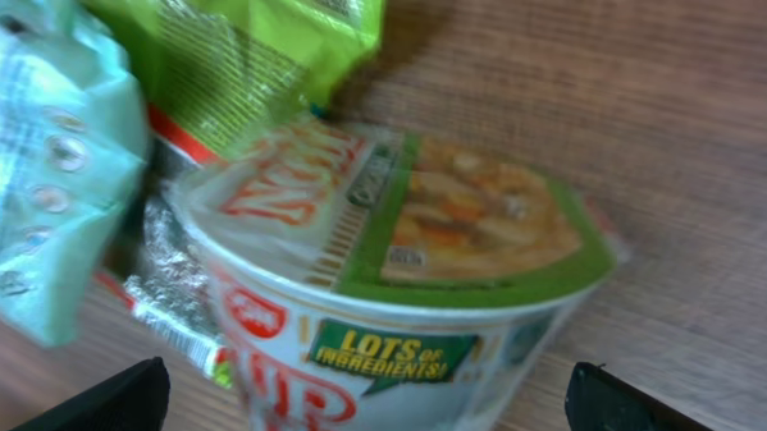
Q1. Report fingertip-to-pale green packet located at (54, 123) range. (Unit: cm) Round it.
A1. 12

